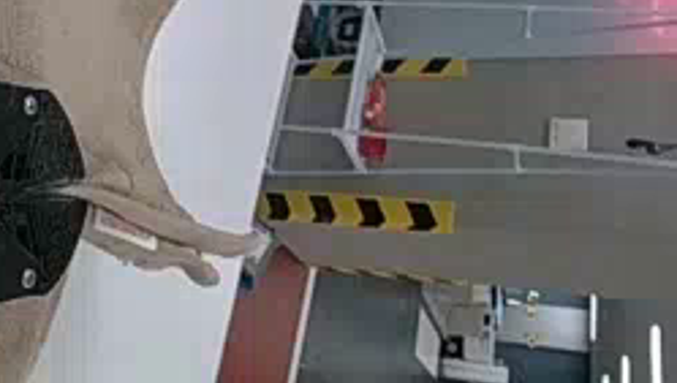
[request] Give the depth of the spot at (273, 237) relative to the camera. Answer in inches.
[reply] 88.1
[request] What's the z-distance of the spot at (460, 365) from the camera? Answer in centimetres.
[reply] 861.6
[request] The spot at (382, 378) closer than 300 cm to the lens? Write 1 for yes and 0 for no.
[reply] 0
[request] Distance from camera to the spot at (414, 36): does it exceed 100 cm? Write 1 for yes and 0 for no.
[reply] 1
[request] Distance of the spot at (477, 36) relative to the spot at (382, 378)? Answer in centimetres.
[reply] 342.1
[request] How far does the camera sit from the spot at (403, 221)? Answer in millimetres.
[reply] 2186
